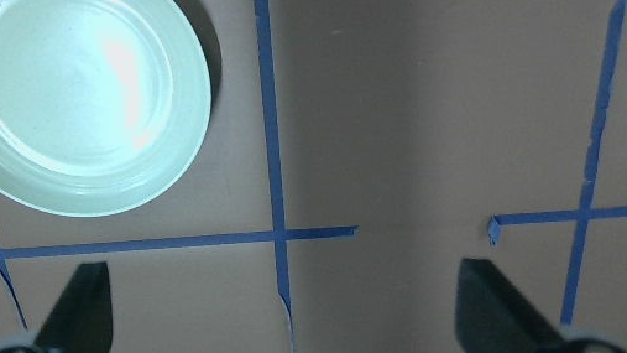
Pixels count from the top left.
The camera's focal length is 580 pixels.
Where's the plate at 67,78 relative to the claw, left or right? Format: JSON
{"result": "left"}
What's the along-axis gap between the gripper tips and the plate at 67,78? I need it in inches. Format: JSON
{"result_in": 10.2}
